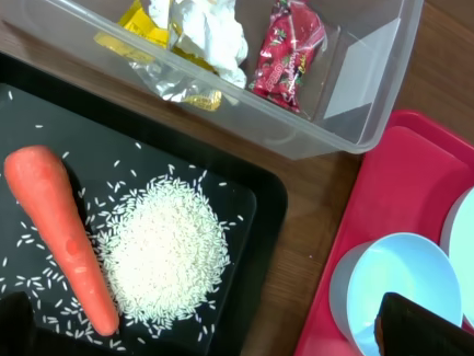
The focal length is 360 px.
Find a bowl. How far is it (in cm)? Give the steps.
Position in the image: (399, 264)
Endpoints: (339, 328), (448, 261)
Apparent size = sqrt((448 - 339)^2 + (328 - 261)^2) = 128 px
True size: about 11.7 cm
Depth = focal length * true size / apparent size = 360 * 11.7 / 128 = 32.9 cm
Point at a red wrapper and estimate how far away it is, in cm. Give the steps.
Position in the image: (293, 37)
Endpoints: (265, 39), (312, 55)
Apparent size = sqrt((312 - 265)^2 + (55 - 39)^2) = 50 px
True size: about 4.7 cm
Depth = focal length * true size / apparent size = 360 * 4.7 / 50 = 33.8 cm
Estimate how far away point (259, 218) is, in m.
0.313
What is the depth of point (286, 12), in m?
0.324
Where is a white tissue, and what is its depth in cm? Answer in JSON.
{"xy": [211, 39], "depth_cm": 28.6}
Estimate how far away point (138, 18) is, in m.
0.296
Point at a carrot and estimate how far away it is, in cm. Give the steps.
Position in the image: (34, 168)
Endpoints: (22, 148), (114, 331)
Apparent size = sqrt((114 - 22)^2 + (331 - 148)^2) = 205 px
True size: about 14.8 cm
Depth = focal length * true size / apparent size = 360 * 14.8 / 205 = 26.0 cm
